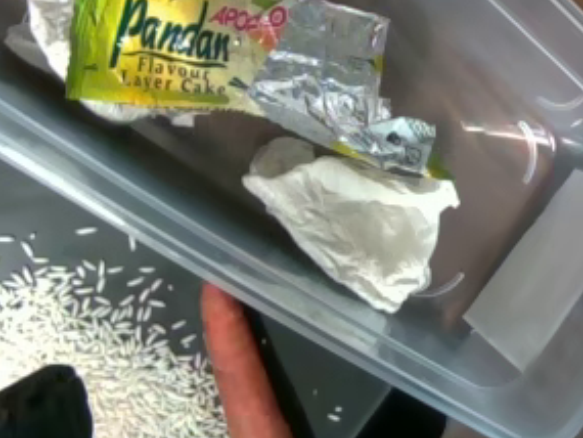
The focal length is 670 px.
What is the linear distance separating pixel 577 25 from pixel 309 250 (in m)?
0.131

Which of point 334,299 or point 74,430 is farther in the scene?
point 334,299

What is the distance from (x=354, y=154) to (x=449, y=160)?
2.98 inches

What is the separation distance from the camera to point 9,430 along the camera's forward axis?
0.278 ft

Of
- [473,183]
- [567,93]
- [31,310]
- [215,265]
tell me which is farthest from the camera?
[473,183]

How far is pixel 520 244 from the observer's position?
1.033ft

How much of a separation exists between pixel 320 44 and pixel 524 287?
0.144m

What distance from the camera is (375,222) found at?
0.867 ft

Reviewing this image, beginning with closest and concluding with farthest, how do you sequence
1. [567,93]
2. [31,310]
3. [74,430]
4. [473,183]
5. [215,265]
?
[74,430]
[215,265]
[567,93]
[31,310]
[473,183]

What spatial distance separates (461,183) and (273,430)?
139 millimetres

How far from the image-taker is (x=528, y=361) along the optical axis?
0.873 feet

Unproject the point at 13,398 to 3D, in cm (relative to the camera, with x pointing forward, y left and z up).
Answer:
(8.8, 3.3, -2.1)

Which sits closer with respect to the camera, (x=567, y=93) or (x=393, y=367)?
(x=393, y=367)

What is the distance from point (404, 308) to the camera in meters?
0.317

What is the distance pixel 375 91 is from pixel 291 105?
33 mm

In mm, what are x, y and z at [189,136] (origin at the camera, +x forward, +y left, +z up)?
(276, 40, 34)

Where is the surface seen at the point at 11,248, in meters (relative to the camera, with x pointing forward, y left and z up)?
(0.277, 0.106, -0.011)

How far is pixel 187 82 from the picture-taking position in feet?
0.780

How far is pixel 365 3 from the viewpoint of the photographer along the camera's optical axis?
0.282 metres

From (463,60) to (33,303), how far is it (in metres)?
0.209

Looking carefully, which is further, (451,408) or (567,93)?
(567,93)

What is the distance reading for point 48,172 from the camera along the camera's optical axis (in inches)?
7.53

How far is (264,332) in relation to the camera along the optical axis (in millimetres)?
309
